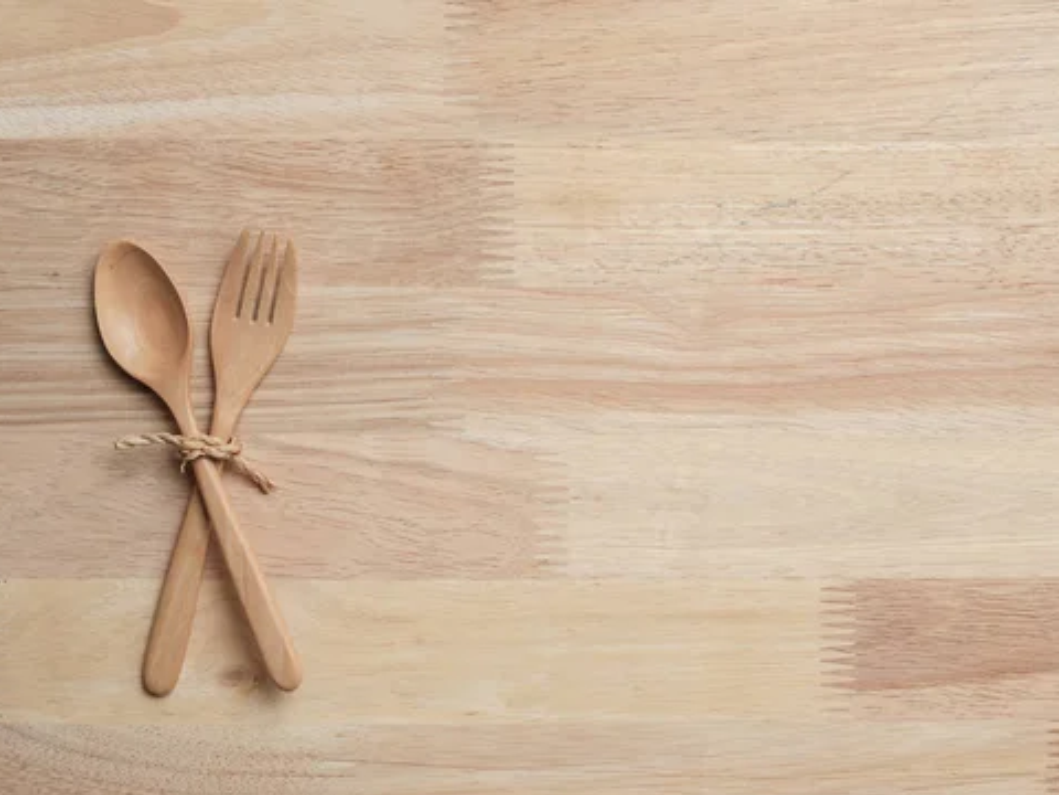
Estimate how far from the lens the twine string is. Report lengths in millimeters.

Approx. 759 millimeters.

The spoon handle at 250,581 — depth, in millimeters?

Approx. 760 millimeters.

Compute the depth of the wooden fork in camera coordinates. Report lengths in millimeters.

Approx. 767 millimeters.

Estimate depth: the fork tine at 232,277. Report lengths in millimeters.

Approx. 771 millimeters.

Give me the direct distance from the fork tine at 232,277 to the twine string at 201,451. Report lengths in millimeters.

Approx. 65 millimeters.

